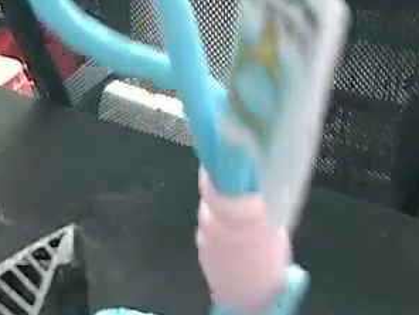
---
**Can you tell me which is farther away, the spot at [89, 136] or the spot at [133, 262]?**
The spot at [89, 136].

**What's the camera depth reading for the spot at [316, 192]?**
50.2 cm.

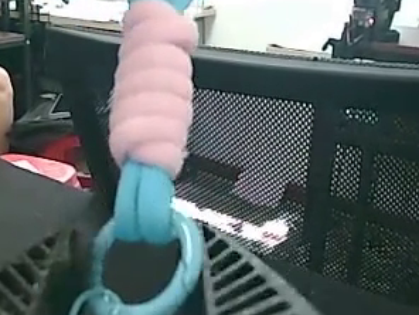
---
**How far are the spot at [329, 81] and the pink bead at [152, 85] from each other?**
37.4 cm.

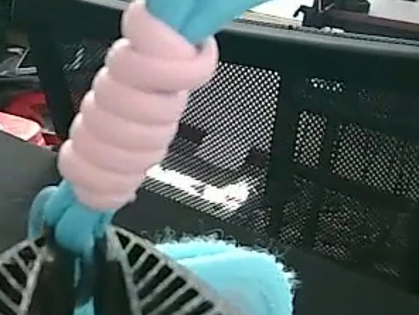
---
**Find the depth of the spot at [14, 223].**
52.6 cm.

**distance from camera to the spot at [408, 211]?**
55.0 cm.

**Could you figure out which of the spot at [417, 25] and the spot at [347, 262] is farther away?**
The spot at [417, 25].

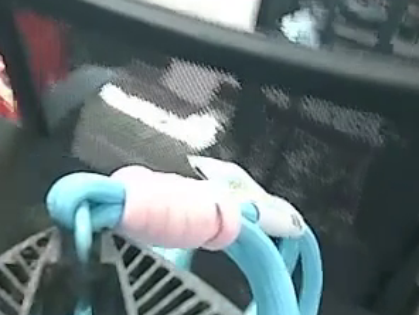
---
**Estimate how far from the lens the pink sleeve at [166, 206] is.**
14.9 cm.

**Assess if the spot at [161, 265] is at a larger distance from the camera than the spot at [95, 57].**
No.

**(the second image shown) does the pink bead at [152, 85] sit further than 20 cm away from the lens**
No.

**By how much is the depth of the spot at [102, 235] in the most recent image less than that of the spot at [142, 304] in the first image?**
26.9 cm.

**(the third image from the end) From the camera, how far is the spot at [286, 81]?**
51.5 cm.

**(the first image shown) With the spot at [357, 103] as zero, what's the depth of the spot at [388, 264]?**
-8.8 cm.

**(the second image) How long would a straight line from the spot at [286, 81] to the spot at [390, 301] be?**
18.6 cm.

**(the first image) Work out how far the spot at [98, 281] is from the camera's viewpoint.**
41.4 cm.

